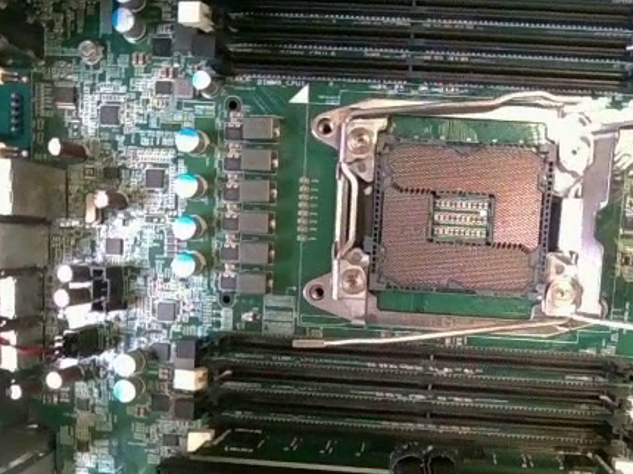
What 3D move in camera directions (left/right, up/down, forward/back) takes the empty CPU socket located at (x=460, y=217) to the position of the ram located at (x=502, y=455)?
A. right by 1.4 centimeters, down by 7.9 centimeters, back by 0.2 centimeters
B. right by 1.4 centimeters, up by 7.9 centimeters, back by 0.2 centimeters
-> A.
Does the empty CPU socket located at (x=460, y=217) measure more than 3 centimeters in width?
A. No
B. Yes
-> B.
